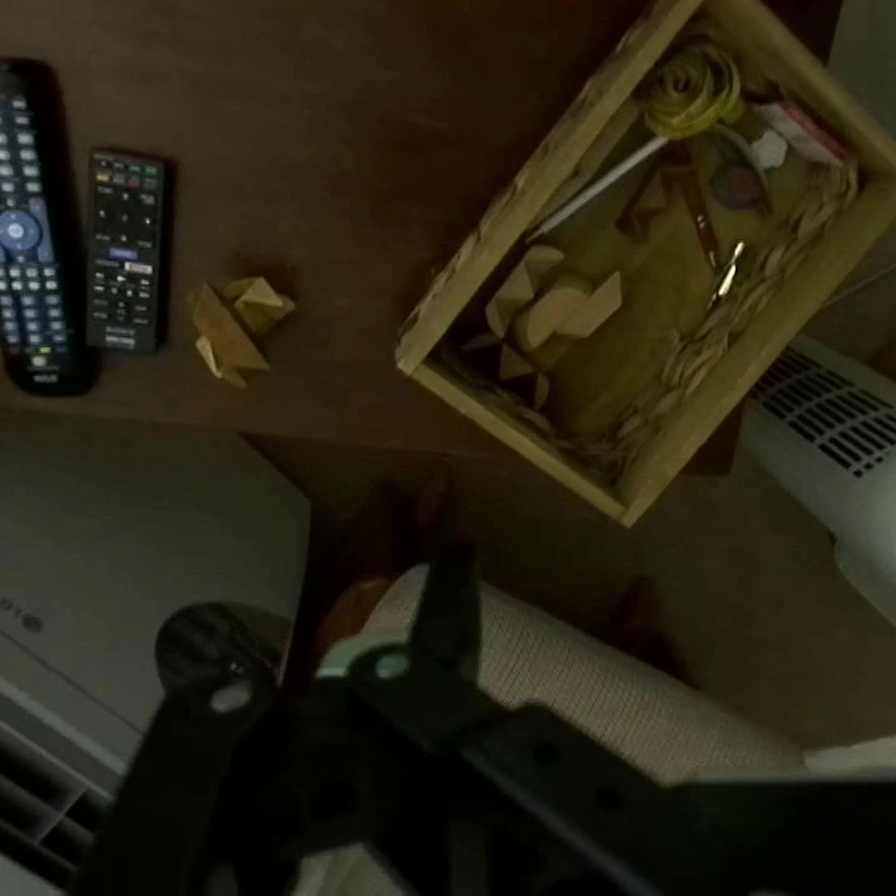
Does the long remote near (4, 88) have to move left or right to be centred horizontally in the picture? right
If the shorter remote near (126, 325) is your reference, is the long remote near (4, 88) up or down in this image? up
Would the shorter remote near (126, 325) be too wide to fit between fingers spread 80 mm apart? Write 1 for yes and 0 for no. 0
